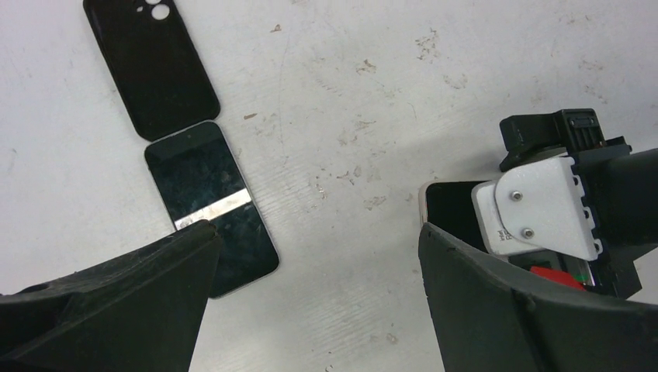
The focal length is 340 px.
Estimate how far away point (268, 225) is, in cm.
30.1
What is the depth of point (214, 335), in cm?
28.4
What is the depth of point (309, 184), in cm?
30.9
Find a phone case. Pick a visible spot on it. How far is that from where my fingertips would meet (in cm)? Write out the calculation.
Where the fingertips would meet: at (315, 228), depth ≈ 14.9 cm
Phone case: at (147, 46), depth ≈ 30.6 cm
Ahead = object depth − fingertip depth = 30.6 − 14.9 = 15.7 cm
Right of the fingertips ≈ -16.1 cm
Down from the fingertips ≈ -14.9 cm
Total distance = √(ahead² + right² + down²) = √(15.7² + (-16.1)² + (-14.9)²) = 27.0 cm
